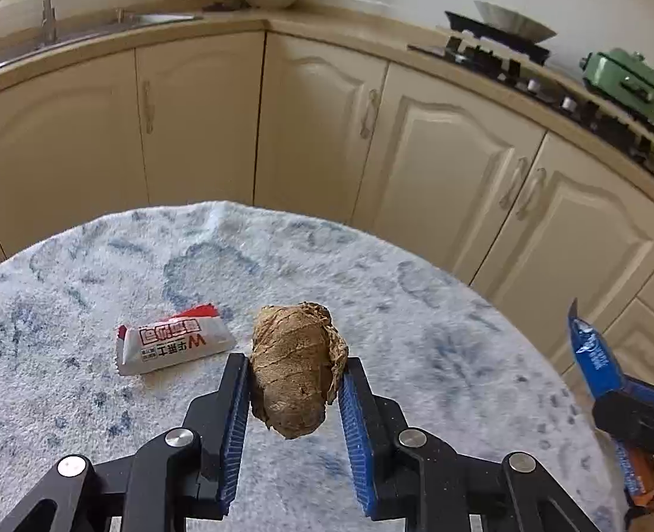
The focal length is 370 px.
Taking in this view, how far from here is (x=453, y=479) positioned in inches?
2.47

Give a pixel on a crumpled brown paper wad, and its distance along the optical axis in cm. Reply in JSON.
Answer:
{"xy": [295, 370], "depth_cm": 10.6}

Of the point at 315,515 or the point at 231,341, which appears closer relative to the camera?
the point at 315,515

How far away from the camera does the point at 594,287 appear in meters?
0.744

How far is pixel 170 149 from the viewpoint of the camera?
2.912 ft

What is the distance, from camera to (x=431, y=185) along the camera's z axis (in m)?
0.905

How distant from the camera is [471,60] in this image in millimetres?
835

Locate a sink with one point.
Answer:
(65, 37)

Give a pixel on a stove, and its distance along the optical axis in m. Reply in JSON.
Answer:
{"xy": [499, 49], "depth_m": 0.720}

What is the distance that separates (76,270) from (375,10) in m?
1.428

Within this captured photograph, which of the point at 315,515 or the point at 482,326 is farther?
the point at 482,326

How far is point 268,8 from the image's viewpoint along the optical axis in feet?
4.181

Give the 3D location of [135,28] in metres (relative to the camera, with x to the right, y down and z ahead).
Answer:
(-0.425, -0.553, 0.669)

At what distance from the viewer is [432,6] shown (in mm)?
1077

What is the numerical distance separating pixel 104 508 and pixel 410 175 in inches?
37.28

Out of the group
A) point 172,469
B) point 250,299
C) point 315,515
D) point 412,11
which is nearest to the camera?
point 172,469

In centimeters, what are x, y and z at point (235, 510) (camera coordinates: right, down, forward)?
(-4.2, 11.8, 15.2)

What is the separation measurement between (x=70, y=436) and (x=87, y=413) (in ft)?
0.058

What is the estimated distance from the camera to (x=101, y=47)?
578mm

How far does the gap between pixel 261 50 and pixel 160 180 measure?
467 millimetres
